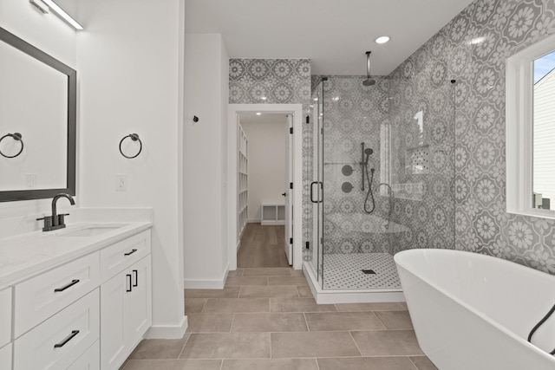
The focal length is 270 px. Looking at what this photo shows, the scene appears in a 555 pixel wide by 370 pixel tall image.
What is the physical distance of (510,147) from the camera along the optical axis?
2020mm

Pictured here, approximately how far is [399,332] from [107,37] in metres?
3.09

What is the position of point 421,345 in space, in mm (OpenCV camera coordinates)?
(862, 964, 1631)

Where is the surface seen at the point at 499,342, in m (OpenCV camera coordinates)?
(0.85, 0.60, 1.03)

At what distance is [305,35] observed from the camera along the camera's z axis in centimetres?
291

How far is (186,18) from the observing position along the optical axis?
103 inches

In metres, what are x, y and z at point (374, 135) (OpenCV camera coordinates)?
(1.07, -0.55, 3.01)

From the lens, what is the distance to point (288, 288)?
289 cm

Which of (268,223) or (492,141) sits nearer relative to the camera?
(492,141)

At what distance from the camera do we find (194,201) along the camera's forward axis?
2.92m

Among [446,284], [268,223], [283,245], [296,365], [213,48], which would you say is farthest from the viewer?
[268,223]

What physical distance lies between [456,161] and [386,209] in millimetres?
845

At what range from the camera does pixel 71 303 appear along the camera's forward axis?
3.86 ft

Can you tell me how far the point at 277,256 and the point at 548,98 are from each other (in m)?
3.33

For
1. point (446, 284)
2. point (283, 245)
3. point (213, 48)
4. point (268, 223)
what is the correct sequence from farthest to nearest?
point (268, 223) → point (283, 245) → point (213, 48) → point (446, 284)

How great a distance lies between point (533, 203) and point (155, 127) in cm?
280

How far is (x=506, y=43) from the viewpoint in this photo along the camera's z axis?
6.62 ft

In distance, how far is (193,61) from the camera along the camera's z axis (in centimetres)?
289

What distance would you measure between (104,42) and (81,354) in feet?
6.56

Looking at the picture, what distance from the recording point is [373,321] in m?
2.24

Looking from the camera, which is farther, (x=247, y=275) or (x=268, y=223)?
(x=268, y=223)

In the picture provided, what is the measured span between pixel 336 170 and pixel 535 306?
1.80 metres

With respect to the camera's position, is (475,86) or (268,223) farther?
(268,223)
